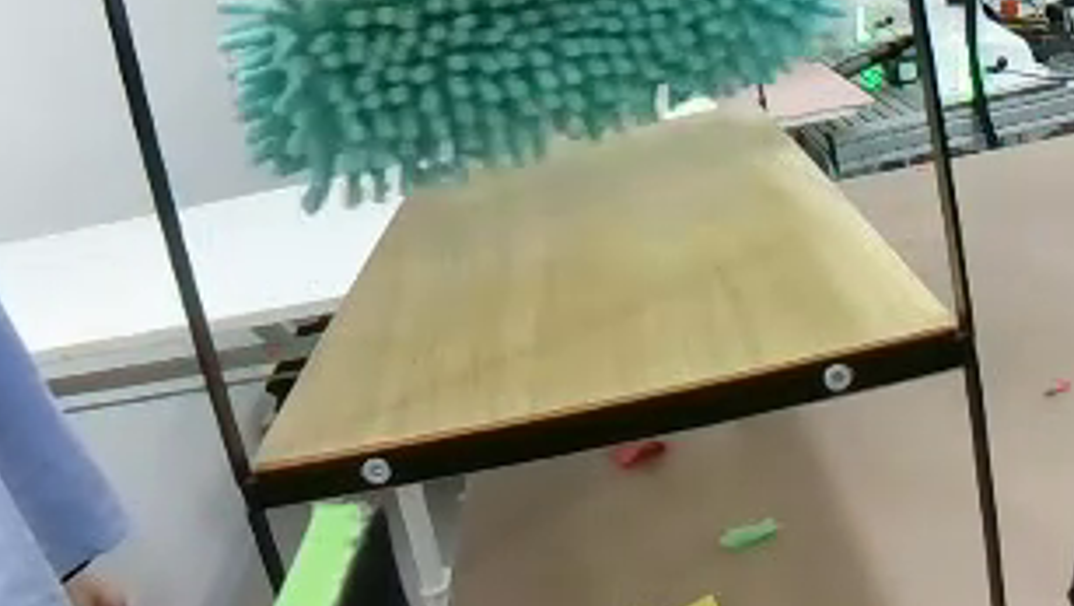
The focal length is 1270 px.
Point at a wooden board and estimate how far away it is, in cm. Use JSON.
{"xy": [673, 267], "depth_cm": 43.4}
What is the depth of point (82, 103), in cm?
236.9
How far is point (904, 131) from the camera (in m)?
2.054
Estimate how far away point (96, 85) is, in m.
2.474
